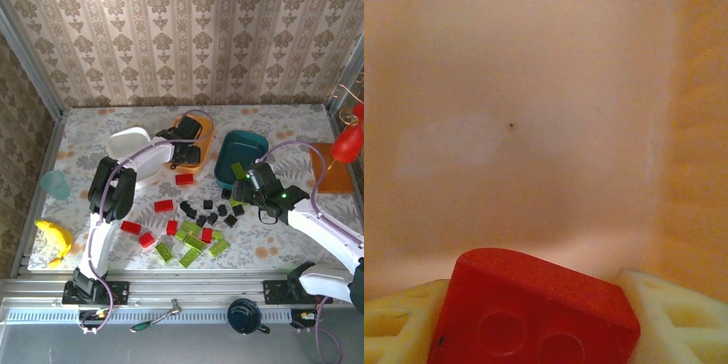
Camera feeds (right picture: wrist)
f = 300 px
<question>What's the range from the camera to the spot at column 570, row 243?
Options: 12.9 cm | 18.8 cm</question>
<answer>12.9 cm</answer>
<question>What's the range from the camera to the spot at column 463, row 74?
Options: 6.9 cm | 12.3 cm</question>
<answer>12.3 cm</answer>
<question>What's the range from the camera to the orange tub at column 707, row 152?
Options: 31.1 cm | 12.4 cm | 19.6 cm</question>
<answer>12.4 cm</answer>
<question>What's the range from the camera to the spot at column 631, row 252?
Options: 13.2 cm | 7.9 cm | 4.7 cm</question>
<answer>13.2 cm</answer>
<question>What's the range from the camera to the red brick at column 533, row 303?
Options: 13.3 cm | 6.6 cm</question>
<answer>6.6 cm</answer>
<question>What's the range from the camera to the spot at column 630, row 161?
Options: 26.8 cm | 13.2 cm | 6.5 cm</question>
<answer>13.2 cm</answer>
